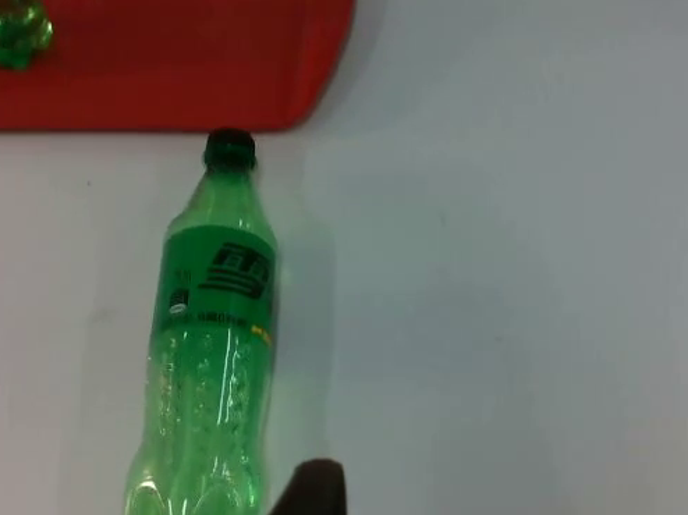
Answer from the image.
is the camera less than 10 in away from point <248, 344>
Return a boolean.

false

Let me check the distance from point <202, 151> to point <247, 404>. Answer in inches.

8.1 in

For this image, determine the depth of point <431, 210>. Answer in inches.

20.4 in

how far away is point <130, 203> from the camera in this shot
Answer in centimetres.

53.8 cm

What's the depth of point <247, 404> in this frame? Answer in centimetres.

41.3 cm

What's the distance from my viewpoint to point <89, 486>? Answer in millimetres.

438 mm

